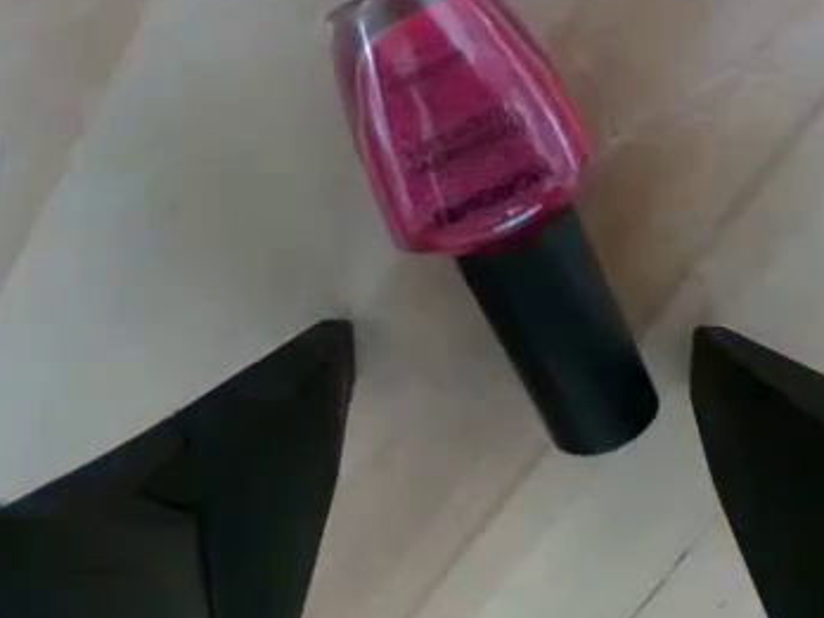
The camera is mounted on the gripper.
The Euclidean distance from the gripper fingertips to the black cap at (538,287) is 2.8 centimetres.
